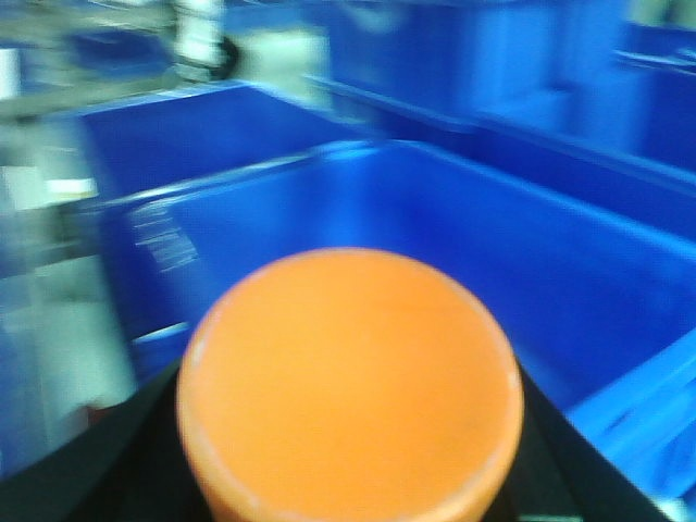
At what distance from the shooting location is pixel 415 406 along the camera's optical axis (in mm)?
74

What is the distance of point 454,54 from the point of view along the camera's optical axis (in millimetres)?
692

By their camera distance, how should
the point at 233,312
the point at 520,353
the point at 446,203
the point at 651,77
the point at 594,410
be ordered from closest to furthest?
the point at 233,312
the point at 594,410
the point at 520,353
the point at 446,203
the point at 651,77

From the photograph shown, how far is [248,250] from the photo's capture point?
1.915ft

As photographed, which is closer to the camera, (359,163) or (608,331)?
(608,331)

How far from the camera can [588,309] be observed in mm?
451

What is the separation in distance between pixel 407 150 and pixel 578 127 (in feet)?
1.172

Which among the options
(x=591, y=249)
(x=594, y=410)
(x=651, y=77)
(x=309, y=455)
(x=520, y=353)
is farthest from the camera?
(x=651, y=77)

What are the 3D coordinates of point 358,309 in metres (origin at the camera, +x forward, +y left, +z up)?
(0.088, -0.004, -0.012)

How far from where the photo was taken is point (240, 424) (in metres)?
0.073

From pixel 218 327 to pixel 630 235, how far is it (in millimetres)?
392

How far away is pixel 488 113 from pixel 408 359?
66.1 cm

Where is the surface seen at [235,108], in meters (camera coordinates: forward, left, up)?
(0.964, 0.172, 0.225)

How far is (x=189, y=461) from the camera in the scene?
0.251 ft

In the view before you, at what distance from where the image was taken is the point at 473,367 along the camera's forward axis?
79 millimetres

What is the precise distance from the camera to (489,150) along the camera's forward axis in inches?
26.91

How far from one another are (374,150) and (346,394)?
58.0 centimetres

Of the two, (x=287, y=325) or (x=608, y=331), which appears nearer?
(x=287, y=325)

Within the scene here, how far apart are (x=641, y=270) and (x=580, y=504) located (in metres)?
0.383

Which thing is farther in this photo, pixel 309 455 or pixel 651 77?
pixel 651 77

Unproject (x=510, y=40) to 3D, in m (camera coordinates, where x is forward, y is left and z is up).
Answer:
(0.706, -0.231, 0.252)

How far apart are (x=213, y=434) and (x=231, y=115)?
3.090 feet

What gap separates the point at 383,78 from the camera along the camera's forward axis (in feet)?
2.805
